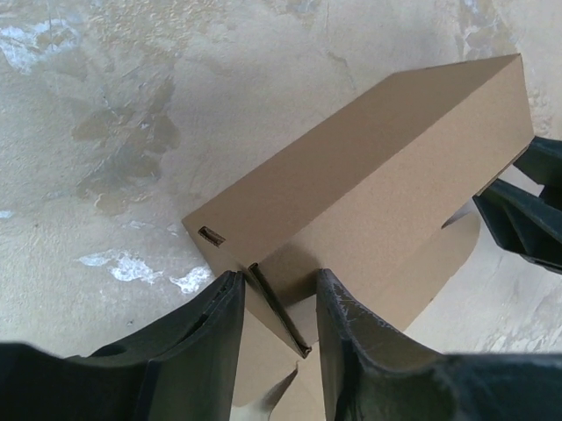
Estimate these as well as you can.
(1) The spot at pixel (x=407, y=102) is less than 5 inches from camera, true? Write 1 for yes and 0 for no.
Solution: 0
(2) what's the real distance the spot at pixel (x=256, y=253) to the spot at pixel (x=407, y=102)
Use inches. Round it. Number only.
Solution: 5
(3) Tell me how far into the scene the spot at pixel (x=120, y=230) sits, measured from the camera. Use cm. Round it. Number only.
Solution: 20
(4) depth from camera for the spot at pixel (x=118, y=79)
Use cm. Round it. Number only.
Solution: 18
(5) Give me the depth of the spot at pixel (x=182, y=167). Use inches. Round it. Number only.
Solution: 8
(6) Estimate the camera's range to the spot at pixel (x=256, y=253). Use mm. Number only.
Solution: 144
